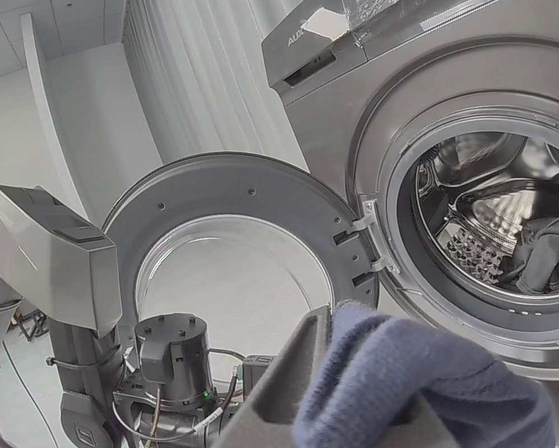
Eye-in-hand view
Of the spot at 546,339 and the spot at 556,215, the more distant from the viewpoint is the spot at 556,215.
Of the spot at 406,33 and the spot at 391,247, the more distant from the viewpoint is the spot at 391,247.
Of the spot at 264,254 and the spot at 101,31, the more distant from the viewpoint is the spot at 101,31.
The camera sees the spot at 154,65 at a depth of 302.4 cm.
